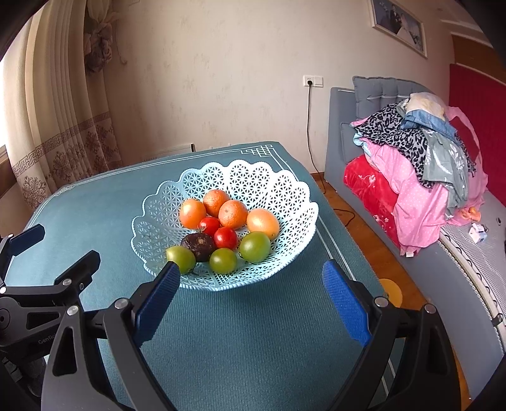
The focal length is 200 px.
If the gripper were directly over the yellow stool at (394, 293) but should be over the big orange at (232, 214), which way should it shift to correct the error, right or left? Left.
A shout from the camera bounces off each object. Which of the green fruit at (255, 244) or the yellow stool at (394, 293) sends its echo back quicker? The green fruit.
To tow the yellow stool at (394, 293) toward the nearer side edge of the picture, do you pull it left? No.
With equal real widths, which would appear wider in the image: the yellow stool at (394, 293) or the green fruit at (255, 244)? The green fruit.
